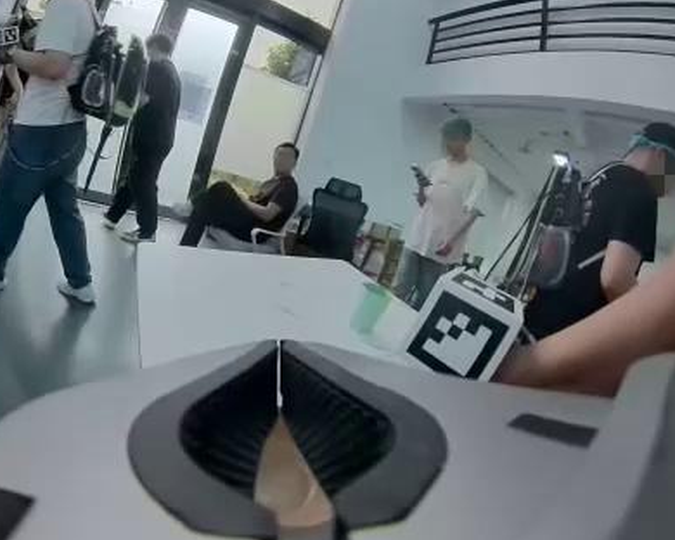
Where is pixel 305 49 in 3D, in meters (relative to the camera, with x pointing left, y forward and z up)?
(0.260, 2.383, 2.572)

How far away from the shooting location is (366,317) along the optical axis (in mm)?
558

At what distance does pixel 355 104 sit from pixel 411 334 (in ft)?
10.65

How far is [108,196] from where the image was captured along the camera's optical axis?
201.0 centimetres

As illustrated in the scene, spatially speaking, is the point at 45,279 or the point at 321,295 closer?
the point at 321,295

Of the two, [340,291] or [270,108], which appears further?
[270,108]

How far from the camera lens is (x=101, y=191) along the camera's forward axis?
1.96 metres

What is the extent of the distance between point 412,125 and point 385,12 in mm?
1552

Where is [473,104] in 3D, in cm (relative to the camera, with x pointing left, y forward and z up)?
(-197.2, 304.9, 212.2)

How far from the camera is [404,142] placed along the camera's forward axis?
11.078ft

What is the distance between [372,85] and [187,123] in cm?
226.7

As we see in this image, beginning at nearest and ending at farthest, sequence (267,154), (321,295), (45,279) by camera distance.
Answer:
(321,295), (45,279), (267,154)

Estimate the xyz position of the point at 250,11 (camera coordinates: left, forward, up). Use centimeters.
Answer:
(78.9, 180.1, 270.3)

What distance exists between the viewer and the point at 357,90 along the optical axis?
2.68 metres

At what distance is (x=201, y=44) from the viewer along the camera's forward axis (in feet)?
5.88

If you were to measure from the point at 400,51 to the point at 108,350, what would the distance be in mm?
4169

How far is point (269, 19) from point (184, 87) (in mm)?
1239

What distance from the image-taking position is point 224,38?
1.88 m

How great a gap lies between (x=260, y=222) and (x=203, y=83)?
1.79 m

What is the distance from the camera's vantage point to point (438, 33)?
2694 millimetres

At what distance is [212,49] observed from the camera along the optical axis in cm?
187.5

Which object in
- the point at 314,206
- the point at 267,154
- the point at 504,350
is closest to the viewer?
the point at 504,350

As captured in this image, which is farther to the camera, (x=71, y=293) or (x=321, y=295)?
(x=71, y=293)
